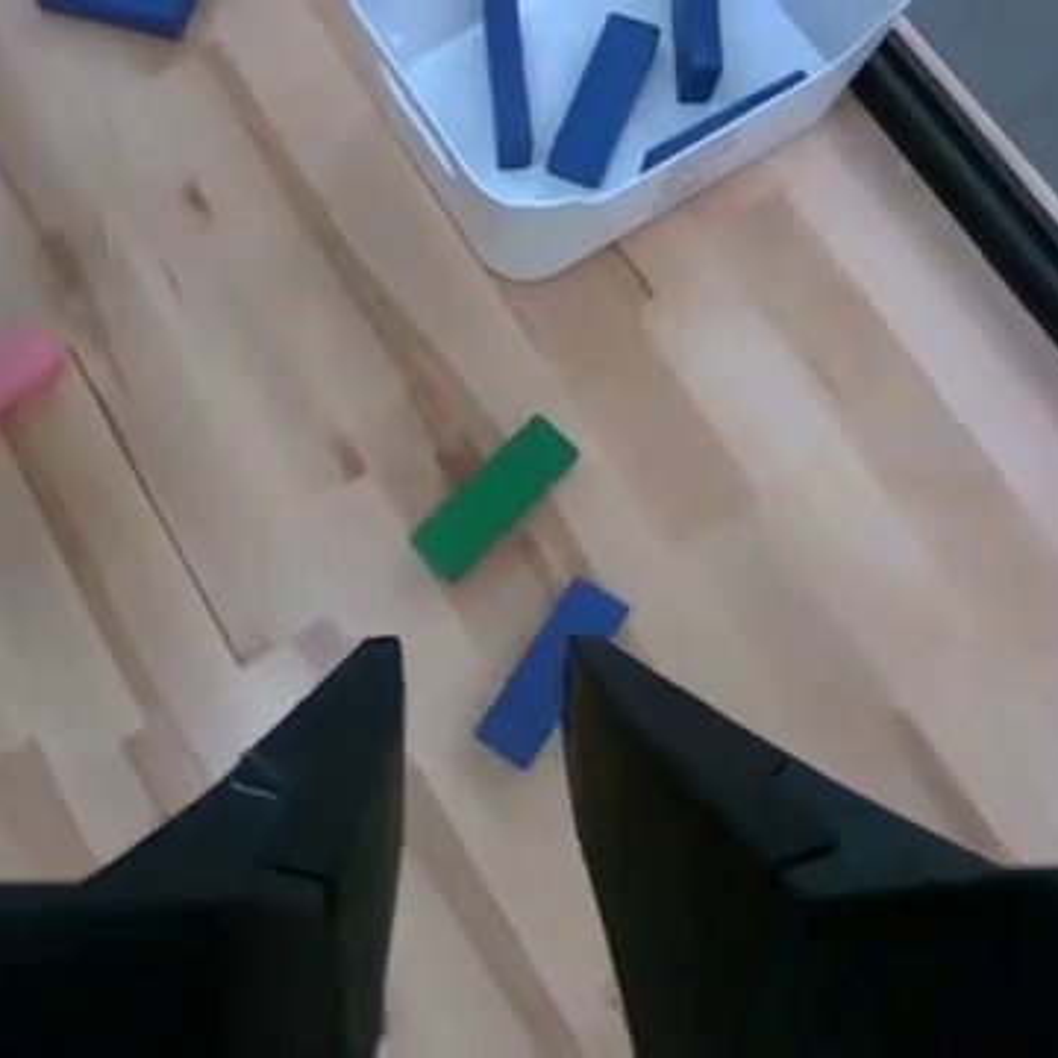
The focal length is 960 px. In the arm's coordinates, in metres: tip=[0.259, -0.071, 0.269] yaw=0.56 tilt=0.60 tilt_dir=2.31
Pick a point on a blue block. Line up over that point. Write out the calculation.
Blue block: pixel (524, 733)
Going straight down, the gripper lands at: (523, 727)
Offset right in the picture ≈ 0.000 m
Offset up in the picture ≈ -0.002 m
Picture right, in the arm's axes = (cos(yaw), sin(yaw)) = (cos(0.56), sin(0.56)) = (0.847, 0.531)
Picture up, in the arm's axes = (-sin(yaw), cos(yaw)) = (-0.531, 0.847)
Move = offset right × picture right + offset up × picture up = 0.000 × (0.847, 0.531) + (-0.002) × (-0.531, 0.847) = (0.001, -0.002) m
Goal = tip + move = (0.259, -0.071) + (0.001, -0.002) = (0.260, -0.073) m
Distance to move = √(0.001² + (-0.002)²) = 0.002 m
Already lined up (within 0.02 m)? 0.002 < 0.02, so yes
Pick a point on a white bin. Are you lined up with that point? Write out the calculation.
White bin: pixel (539, 221)
Going straight down, the gripper lands at: (523, 727)
Offset right in the picture ≈ 0.010 m
Offset up in the picture ≈ 0.182 m
Picture right, in the arm's axes = (cos(yaw), sin(yaw)) = (cos(0.56), sin(0.56)) = (0.847, 0.531)
Picture up, in the arm's axes = (-sin(yaw), cos(yaw)) = (-0.531, 0.847)
Move = offset right × picture right + offset up × picture up = 0.010 × (0.847, 0.531) + 0.182 × (-0.531, 0.847) = (-0.088, 0.159) m
Goal = tip + move = (0.259, -0.071) + (-0.088, 0.159) = (0.171, 0.088) m
Distance to move = √((-0.088)² + 0.159²) = 0.182 m
Lined up (within 0.02 m)? 0.182 ≥ 0.02, so no
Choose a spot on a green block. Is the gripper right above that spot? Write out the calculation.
Green block: pixel (539, 454)
Going straight down, the gripper lands at: (523, 727)
Offset right in the picture ≈ 0.009 m
Offset up in the picture ≈ 0.108 m
Picture right, in the arm's axes = (cos(yaw), sin(yaw)) = (cos(0.56), sin(0.56)) = (0.847, 0.531)
Picture up, in the arm's axes = (-sin(yaw), cos(yaw)) = (-0.531, 0.847)
Move = offset right × picture right + offset up × picture up = 0.009 × (0.847, 0.531) + 0.108 × (-0.531, 0.847) = (-0.050, 0.096) m
Goal = tip + move = (0.259, -0.071) + (-0.050, 0.096) = (0.209, 0.025) m
Distance to move = √((-0.050)² + 0.096²) = 0.108 m
Lined up (within 0.02 m)? 0.108 ≥ 0.02, so no
